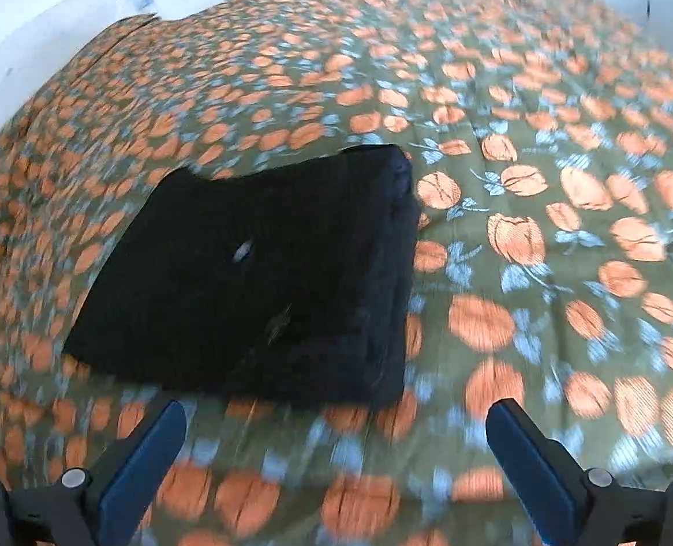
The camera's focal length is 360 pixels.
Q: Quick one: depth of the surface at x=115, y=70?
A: 890 mm
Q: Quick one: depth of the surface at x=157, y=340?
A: 261 mm
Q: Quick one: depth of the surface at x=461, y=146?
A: 302 mm
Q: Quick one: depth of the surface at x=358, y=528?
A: 160 mm
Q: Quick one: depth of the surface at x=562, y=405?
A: 168 mm
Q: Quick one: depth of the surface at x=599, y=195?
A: 238 mm
